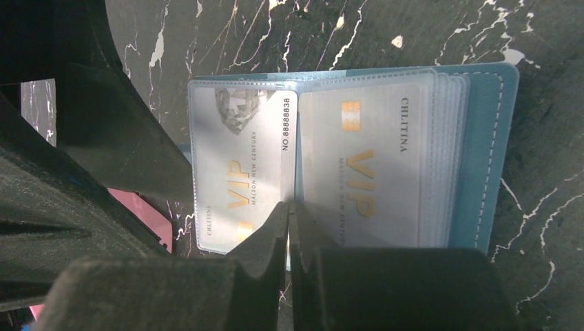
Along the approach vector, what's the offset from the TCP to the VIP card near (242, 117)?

30 mm

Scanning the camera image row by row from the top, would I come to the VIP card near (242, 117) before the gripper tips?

yes

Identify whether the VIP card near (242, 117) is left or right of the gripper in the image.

left

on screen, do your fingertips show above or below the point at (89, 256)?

above

